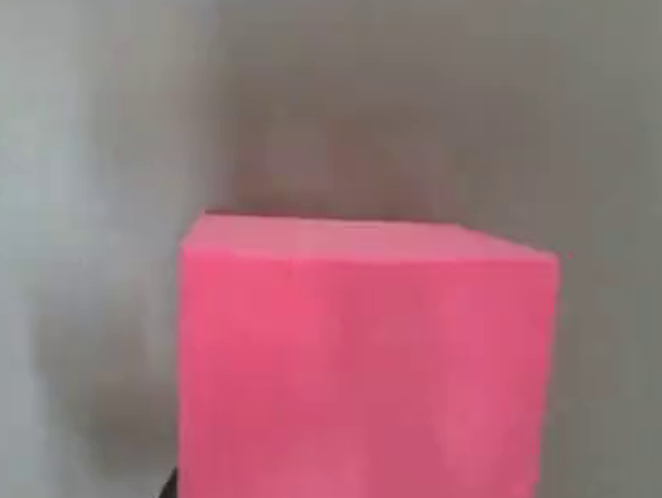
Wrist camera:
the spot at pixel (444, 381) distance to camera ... 105 mm
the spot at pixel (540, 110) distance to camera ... 164 mm
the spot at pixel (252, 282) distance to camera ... 98 mm
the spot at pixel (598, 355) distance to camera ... 175 mm
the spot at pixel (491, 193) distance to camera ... 165 mm
